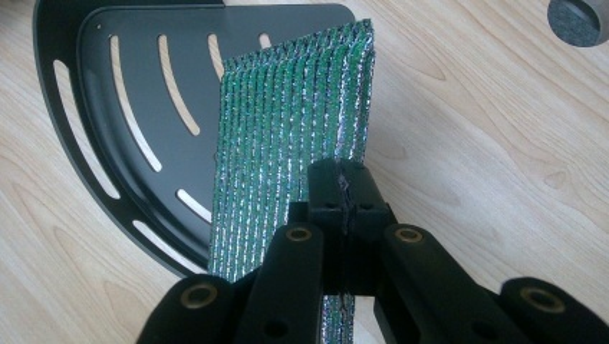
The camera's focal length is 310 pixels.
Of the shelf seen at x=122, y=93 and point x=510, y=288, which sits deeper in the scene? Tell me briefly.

The farther one is the shelf seen at x=122, y=93.

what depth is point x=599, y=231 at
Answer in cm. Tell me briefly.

Somewhere near 21.4 centimeters.

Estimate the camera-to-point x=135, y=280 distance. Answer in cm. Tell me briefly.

Maybe 23.2 centimeters.

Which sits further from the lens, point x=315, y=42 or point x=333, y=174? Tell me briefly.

Point x=315, y=42 lies farther out.

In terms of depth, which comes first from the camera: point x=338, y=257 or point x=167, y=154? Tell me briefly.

Point x=338, y=257 is closest.

